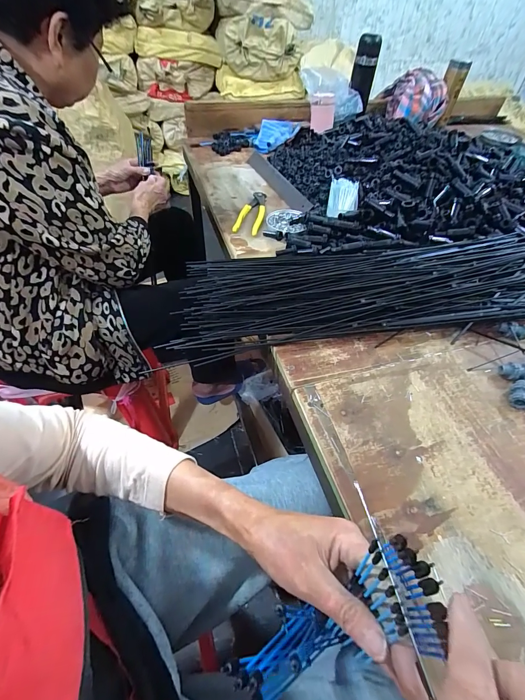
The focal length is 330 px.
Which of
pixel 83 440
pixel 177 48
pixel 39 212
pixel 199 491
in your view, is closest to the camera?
pixel 199 491

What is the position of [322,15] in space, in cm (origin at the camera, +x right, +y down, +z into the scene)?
(34.4, -193.8, 189.6)

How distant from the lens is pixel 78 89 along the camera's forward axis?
558 millimetres

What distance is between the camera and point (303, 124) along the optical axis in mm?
942

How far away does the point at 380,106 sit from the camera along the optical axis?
1.036 meters

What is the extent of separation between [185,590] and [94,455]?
0.192 meters

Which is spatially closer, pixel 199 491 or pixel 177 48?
pixel 199 491

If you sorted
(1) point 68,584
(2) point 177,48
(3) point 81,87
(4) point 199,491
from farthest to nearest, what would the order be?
1. (2) point 177,48
2. (3) point 81,87
3. (4) point 199,491
4. (1) point 68,584

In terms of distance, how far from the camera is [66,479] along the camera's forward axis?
1.145 ft

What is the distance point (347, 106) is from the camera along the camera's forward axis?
0.944 metres

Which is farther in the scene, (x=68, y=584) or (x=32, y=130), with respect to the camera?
(x=32, y=130)

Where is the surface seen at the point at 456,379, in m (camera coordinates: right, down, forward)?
(0.263, 0.040, 0.444)

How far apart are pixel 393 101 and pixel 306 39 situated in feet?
4.637

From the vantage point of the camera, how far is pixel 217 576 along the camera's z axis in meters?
0.378

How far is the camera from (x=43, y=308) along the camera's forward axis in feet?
1.971

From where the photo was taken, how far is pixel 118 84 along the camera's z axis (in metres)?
1.653

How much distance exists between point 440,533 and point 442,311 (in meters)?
0.293

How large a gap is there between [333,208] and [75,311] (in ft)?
1.818

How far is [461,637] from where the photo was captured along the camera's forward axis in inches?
6.21

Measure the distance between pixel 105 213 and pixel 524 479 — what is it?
2.325 ft

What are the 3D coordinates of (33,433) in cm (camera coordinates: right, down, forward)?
(-20.7, 7.5, 29.6)

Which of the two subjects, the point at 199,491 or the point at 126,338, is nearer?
the point at 199,491

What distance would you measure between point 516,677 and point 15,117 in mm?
685
